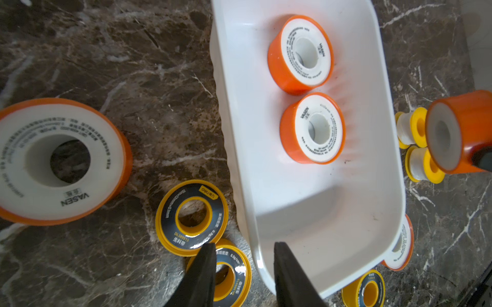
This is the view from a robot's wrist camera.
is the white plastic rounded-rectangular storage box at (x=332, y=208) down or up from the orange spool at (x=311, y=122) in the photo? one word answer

down

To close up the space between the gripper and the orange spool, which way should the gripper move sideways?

right

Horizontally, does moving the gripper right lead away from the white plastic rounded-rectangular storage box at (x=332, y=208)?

No

